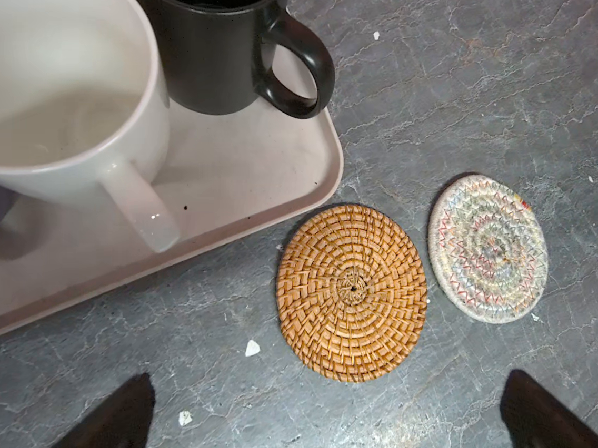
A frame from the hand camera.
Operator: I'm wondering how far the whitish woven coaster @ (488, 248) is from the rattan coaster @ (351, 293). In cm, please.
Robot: 11.6
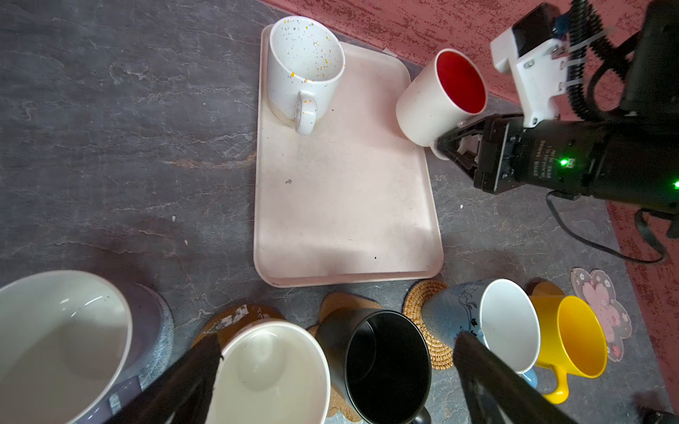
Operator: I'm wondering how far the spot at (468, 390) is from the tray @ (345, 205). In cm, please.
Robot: 26.6
